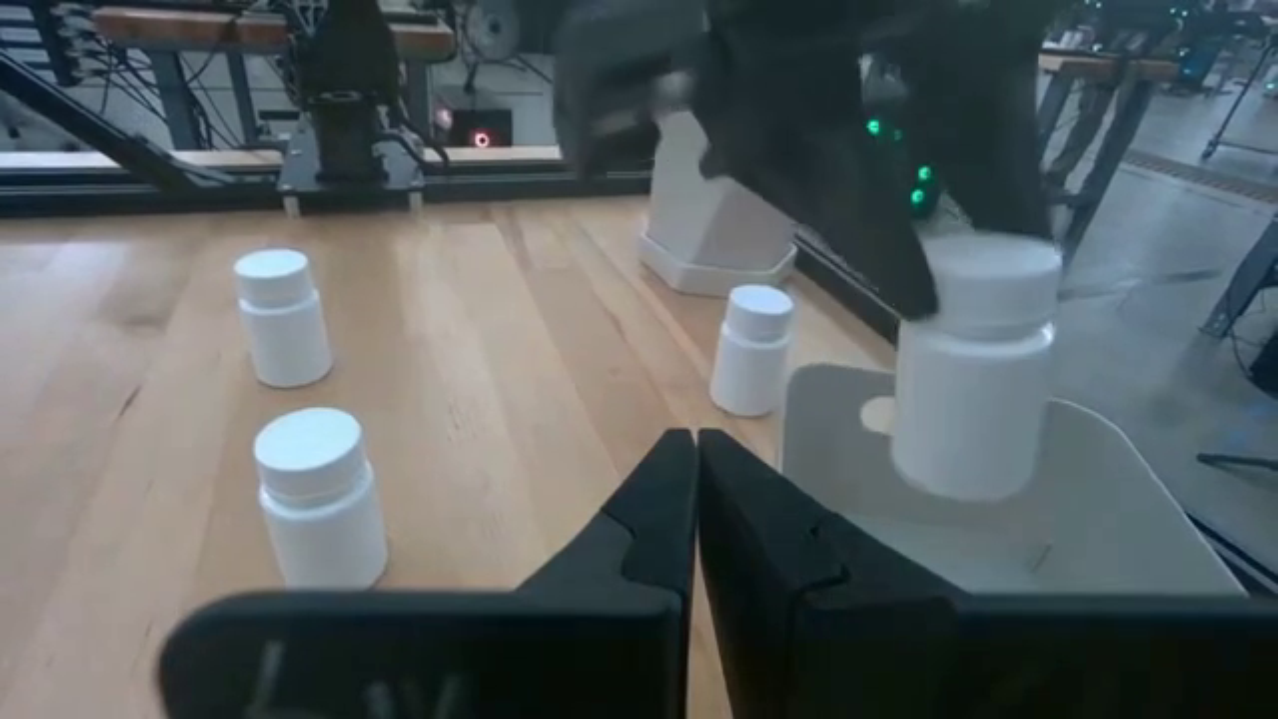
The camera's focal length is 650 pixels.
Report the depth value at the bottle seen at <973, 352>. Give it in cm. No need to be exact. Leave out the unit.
17

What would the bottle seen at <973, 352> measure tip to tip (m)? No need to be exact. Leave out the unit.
0.08

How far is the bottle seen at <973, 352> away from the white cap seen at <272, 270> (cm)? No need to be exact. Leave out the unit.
33

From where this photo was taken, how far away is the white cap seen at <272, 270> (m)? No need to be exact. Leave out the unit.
0.34

